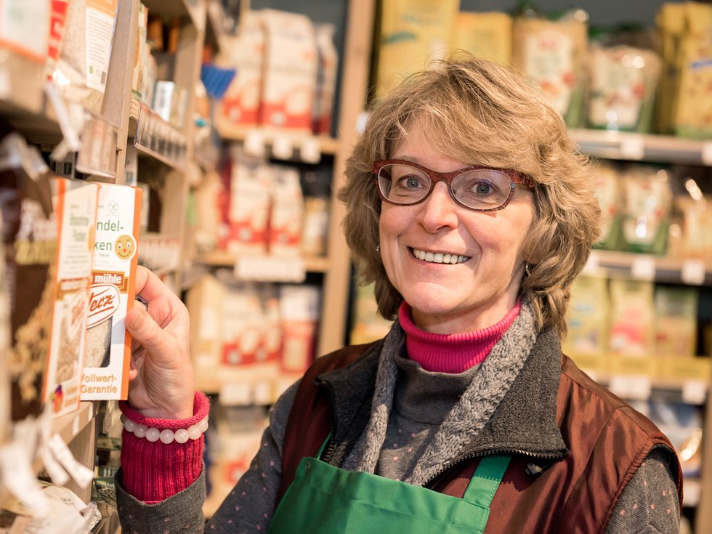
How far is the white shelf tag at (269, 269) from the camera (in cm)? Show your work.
Opposite edges: (233, 267), (306, 270)
Physical size: about 28.7 cm
Size in pixels = sqrt((306 - 233)^2 + (270 - 267)^2) = 73 px
Focal length: about 740 px
Distance from the camera = focal length * physical size / size in pixels = 740 * 28.7 / 73 = 290.9 cm
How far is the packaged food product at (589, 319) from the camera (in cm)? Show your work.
Opposite edges: (593, 275), (584, 353)
Physical size: about 33.0 cm
Size in pixels = sqrt((593 - 584)^2 + (353 - 275)^2) = 79 px
Distance from the camera = focal length * physical size / size in pixels = 740 * 33.0 / 79 = 309.1 cm
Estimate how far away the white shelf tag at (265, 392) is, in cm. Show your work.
Opposite edges: (263, 380), (263, 405)
Physical size: about 10.1 cm
Size in pixels = 405 - 380 = 25 px
Distance from the camera = focal length * physical size / size in pixels = 740 * 10.1 / 25 = 299.0 cm
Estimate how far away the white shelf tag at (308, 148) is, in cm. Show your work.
Opposite edges: (311, 136), (311, 164)
Physical size: about 10.9 cm
Size in pixels = 164 - 136 = 28 px
Distance from the camera = focal length * physical size / size in pixels = 740 * 10.9 / 28 = 288.1 cm
